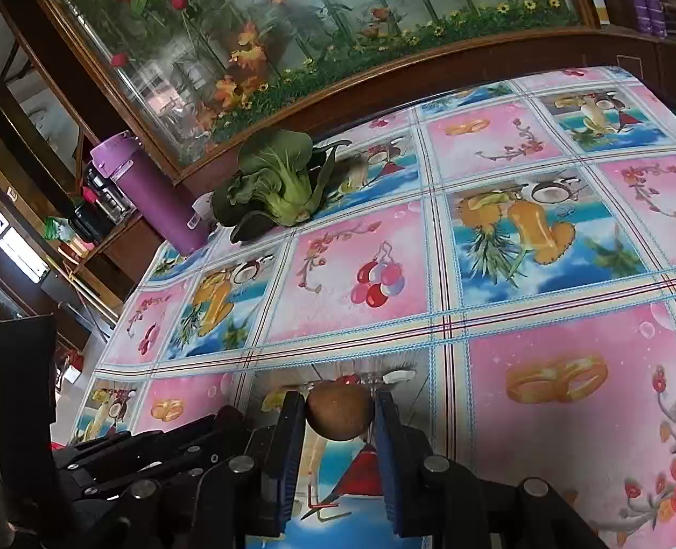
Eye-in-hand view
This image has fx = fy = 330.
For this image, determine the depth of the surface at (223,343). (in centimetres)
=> ~26.4 cm
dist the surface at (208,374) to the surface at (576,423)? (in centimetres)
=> ~25.4 cm
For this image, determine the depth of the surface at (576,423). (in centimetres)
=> ~10.7 cm
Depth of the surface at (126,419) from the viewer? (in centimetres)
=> ~26.2 cm
